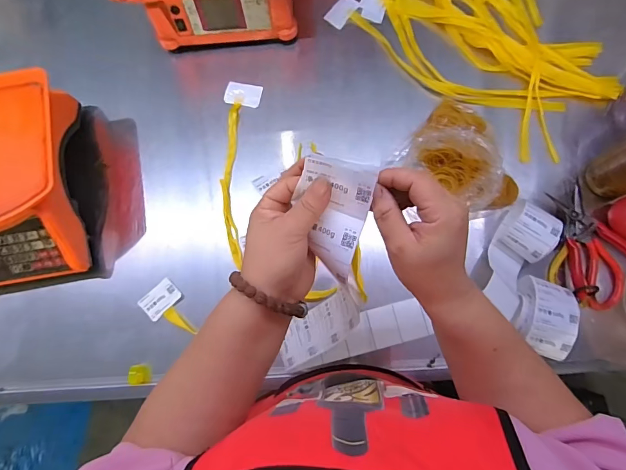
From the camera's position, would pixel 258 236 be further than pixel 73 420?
No

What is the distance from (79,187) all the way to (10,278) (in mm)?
173

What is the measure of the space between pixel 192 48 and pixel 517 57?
1.885 feet

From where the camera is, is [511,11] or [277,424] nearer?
[277,424]

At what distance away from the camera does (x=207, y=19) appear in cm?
64.2

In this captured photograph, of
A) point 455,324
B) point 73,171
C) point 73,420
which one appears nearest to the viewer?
point 455,324

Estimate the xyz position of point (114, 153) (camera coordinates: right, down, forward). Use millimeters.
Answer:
(-366, -149, 724)

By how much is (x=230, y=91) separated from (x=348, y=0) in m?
0.271

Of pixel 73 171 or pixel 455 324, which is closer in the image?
pixel 455 324

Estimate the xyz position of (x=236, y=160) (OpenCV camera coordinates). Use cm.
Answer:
(-12.9, -12.4, 65.2)

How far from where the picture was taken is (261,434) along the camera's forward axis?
267 mm

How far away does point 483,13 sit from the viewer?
69.1 centimetres

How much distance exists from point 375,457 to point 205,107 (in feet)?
1.994

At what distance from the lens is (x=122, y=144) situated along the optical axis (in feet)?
2.409

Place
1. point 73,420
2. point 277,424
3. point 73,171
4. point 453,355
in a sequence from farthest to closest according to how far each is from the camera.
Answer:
point 73,420, point 73,171, point 453,355, point 277,424

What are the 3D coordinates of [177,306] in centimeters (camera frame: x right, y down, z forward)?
(-21.5, 11.4, 60.9)

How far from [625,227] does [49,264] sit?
0.906 metres

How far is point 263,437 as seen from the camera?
263 millimetres

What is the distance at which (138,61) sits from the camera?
72.4 centimetres

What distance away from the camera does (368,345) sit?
1.897 ft

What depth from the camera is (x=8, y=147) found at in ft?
1.857

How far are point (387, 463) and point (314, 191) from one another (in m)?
0.201

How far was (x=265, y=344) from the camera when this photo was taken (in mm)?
329
